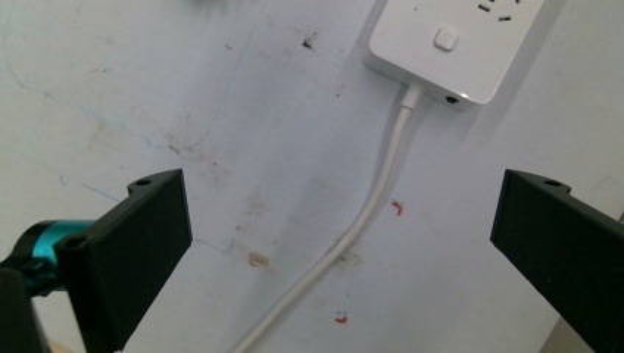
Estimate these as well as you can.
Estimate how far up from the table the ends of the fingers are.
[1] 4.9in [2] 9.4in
1
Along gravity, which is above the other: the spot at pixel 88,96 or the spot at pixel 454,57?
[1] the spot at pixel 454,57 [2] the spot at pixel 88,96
1
